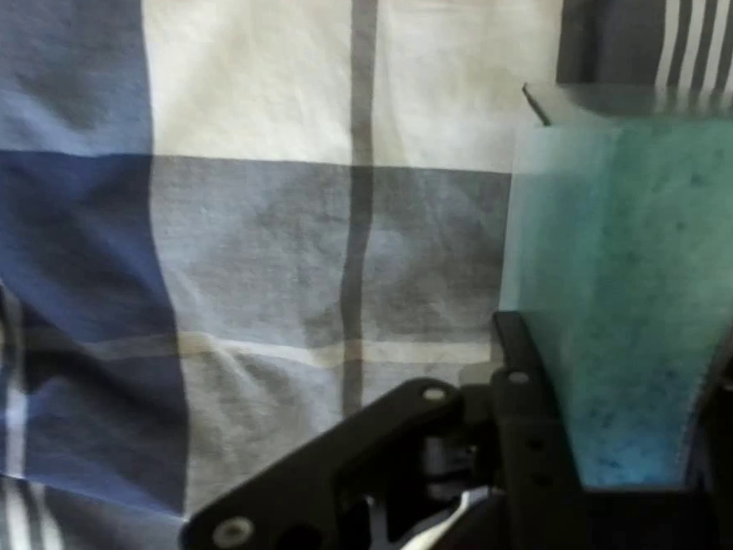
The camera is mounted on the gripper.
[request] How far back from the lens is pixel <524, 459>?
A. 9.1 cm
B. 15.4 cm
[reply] A
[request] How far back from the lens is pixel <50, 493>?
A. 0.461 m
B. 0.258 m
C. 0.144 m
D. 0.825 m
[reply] B
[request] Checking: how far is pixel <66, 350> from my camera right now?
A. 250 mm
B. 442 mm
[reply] A
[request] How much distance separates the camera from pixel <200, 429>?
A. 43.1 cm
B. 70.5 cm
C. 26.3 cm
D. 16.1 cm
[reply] C
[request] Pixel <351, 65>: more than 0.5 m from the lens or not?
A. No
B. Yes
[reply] A
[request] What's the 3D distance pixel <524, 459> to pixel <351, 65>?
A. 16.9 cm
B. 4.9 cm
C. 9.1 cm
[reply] A
